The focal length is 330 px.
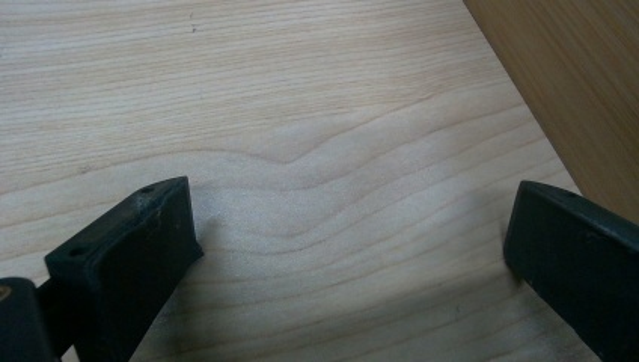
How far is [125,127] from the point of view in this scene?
0.121 metres

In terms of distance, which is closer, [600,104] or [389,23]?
[600,104]

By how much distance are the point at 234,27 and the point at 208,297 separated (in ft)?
0.358

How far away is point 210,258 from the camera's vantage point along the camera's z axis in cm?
10.4

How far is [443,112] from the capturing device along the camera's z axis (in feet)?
0.415

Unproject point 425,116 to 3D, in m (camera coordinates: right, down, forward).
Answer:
(0.041, -0.025, 0.125)

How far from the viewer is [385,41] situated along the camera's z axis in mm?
139

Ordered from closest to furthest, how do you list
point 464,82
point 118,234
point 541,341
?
point 118,234 → point 541,341 → point 464,82

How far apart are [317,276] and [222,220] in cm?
3.6

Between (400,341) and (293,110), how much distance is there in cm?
8.7

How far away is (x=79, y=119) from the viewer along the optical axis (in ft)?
0.401

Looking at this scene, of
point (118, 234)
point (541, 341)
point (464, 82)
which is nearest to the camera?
point (118, 234)

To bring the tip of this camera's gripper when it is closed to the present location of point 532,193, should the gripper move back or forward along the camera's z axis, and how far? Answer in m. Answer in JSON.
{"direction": "back", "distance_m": 0.034}

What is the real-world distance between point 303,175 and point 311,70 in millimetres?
46

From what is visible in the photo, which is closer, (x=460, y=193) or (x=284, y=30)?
(x=460, y=193)

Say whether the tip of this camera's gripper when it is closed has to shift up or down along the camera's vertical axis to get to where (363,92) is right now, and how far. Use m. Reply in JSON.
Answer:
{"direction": "up", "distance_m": 0.042}

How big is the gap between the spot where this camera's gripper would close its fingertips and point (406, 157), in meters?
0.028

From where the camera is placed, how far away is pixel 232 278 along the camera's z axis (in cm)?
10.2

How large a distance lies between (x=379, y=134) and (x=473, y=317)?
6.8cm

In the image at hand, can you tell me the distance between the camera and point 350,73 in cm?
13.2

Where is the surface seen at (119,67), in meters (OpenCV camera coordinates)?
(-0.081, -0.046, 0.132)

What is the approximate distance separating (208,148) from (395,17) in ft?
0.324

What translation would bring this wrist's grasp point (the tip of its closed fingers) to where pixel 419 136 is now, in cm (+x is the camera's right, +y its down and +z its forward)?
(2.8, -2.4, 0.9)

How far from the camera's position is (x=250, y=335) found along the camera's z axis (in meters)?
0.096

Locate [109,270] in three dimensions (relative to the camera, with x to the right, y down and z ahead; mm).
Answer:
(-37, 16, 57)

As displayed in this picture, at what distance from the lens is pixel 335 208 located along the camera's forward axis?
0.364ft
